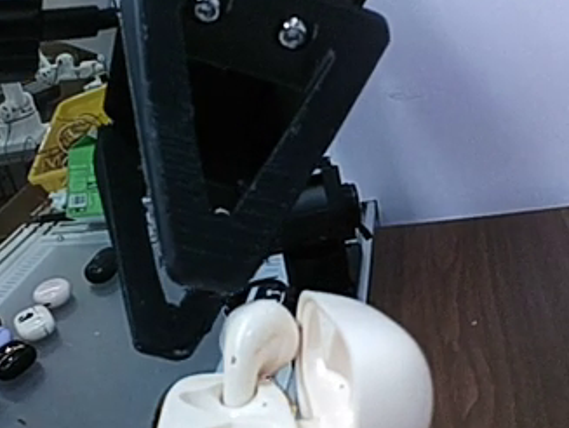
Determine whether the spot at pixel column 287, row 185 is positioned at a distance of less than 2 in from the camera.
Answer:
No.
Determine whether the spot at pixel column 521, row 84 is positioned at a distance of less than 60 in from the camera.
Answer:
Yes.
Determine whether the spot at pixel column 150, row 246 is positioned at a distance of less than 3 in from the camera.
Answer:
No.
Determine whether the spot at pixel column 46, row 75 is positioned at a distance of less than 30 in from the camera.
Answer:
No.
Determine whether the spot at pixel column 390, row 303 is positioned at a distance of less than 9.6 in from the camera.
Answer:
No.
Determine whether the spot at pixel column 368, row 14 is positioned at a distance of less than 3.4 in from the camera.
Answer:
No.
